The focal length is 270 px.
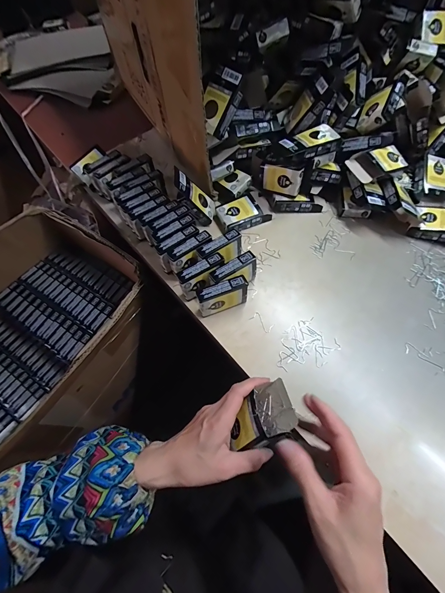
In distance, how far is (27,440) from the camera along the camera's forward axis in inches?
16.20

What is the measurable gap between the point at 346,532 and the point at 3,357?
74.4 centimetres

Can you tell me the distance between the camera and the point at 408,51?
45.2 cm

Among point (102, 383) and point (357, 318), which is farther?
point (102, 383)

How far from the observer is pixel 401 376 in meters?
0.368

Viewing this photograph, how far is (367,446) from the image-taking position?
1.072 ft

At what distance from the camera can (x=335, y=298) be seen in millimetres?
422

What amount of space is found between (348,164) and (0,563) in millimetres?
679

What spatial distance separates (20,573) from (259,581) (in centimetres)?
32.2

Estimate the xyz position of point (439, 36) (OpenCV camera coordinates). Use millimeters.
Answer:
(366, -439, 460)

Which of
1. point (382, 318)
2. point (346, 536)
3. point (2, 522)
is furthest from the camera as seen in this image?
point (382, 318)

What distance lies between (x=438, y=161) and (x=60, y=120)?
82.1cm

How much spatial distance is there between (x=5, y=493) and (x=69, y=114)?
0.763 meters

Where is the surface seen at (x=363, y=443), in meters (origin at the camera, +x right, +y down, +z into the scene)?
(0.169, 0.177, 0.328)

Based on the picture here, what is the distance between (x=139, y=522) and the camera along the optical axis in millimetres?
295

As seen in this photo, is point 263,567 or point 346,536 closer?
point 346,536

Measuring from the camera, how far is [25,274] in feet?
2.180

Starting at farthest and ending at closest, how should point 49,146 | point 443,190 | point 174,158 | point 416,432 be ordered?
1. point 49,146
2. point 174,158
3. point 443,190
4. point 416,432

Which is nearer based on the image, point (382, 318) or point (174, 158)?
point (382, 318)

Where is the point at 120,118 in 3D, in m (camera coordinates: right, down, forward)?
(-0.253, -0.441, 0.676)

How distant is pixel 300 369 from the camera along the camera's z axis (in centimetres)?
37.7

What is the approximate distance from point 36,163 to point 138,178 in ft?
2.143

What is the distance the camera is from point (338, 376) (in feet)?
1.215
